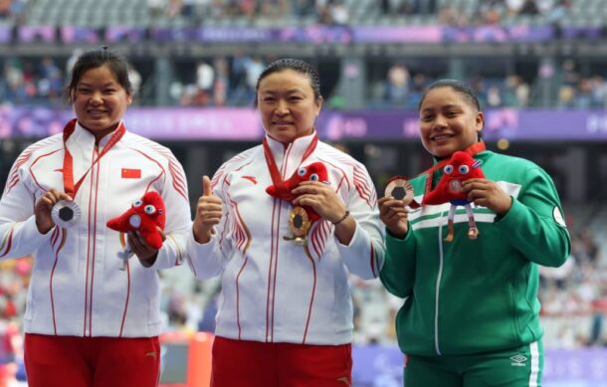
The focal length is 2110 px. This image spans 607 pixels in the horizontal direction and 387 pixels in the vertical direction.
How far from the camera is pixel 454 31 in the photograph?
50.8m

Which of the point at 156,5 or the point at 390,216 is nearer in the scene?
the point at 390,216

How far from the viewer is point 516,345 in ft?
24.4

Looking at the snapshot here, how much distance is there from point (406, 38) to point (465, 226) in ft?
144

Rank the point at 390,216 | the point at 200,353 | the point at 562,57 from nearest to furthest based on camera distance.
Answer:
the point at 390,216 → the point at 200,353 → the point at 562,57

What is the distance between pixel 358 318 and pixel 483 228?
89.4 ft

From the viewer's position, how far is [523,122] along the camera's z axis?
47.2 meters

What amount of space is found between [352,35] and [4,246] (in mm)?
43346

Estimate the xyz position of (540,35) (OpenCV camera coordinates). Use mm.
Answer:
(5670, -3780, 50406)

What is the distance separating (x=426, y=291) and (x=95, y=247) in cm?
127

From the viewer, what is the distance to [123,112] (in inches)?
329

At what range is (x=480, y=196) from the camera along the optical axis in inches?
283

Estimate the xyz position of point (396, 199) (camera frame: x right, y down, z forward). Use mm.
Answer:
(337, 22, 7648)

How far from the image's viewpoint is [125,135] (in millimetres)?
8383

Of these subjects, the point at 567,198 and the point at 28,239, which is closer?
the point at 28,239

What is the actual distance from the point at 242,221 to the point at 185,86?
4599 centimetres

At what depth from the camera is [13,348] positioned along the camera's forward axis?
66.1 ft

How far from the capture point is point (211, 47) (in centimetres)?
5237

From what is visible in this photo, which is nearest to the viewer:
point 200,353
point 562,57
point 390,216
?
point 390,216

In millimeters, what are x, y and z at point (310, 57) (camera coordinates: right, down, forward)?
(181, -3303, 51125)

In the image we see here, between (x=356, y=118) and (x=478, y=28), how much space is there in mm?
4357

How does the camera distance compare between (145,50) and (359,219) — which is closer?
(359,219)

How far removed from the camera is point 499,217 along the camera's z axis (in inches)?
287
